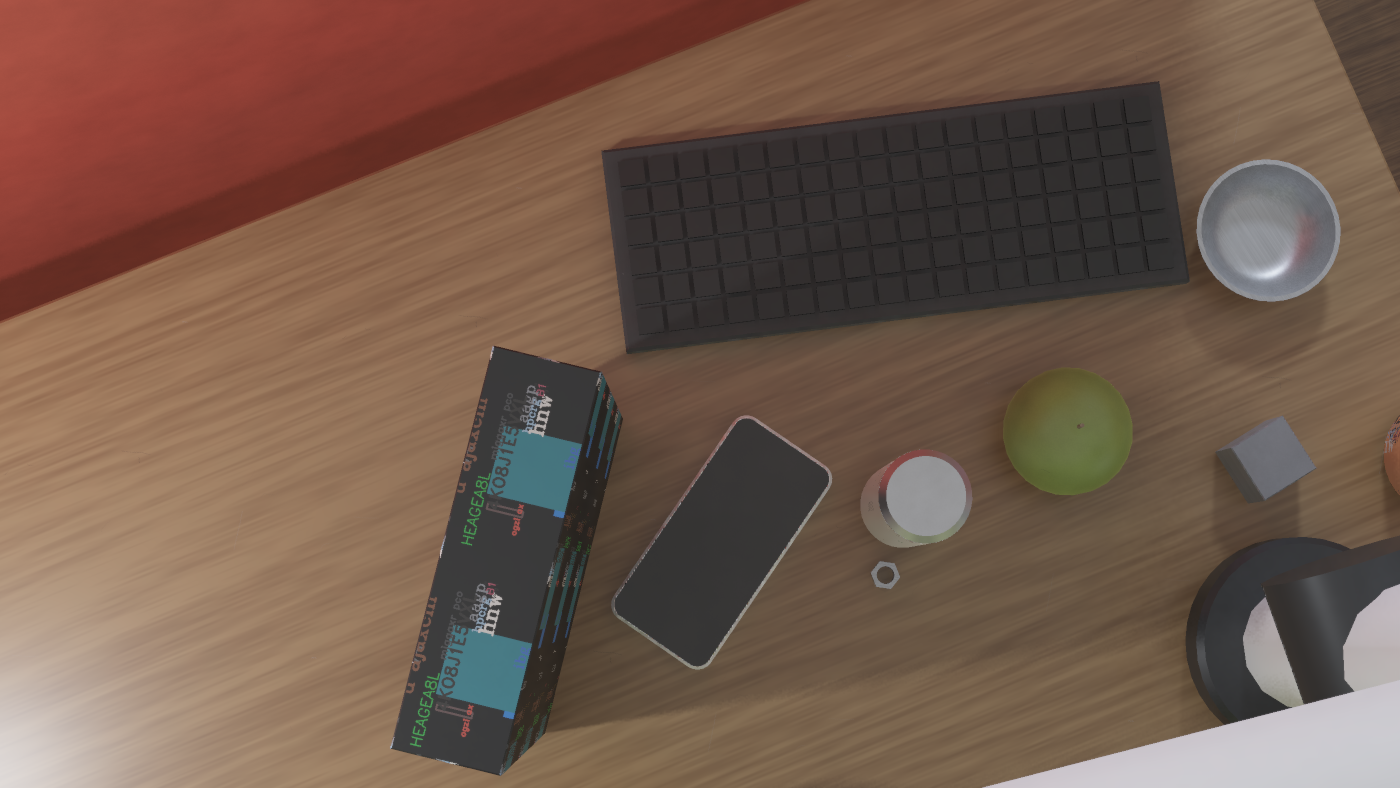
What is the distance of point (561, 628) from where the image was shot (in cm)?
113.9

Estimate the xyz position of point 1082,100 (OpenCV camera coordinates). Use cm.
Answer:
(24.3, -18.6, 125.3)

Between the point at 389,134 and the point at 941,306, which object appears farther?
the point at 389,134

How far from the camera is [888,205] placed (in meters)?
1.24

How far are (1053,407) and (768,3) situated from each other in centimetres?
47.1

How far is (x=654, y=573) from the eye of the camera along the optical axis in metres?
1.23

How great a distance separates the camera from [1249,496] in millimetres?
1229

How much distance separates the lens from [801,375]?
4.099 feet

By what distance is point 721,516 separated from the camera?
1233mm

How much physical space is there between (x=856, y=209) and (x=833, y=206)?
0.049 feet

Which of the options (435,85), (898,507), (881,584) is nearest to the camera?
(898,507)

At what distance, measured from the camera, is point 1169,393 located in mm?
1249

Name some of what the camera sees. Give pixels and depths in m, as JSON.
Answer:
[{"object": "bowl", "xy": [1268, 230], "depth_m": 1.255}, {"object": "box", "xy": [510, 564], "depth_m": 0.961}]

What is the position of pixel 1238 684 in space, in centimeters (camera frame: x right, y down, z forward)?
(32.7, 17.6, 119.6)

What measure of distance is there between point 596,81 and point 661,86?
26.3 cm

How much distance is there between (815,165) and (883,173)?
0.04 meters

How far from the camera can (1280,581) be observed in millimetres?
1059

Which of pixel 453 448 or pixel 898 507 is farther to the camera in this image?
pixel 453 448
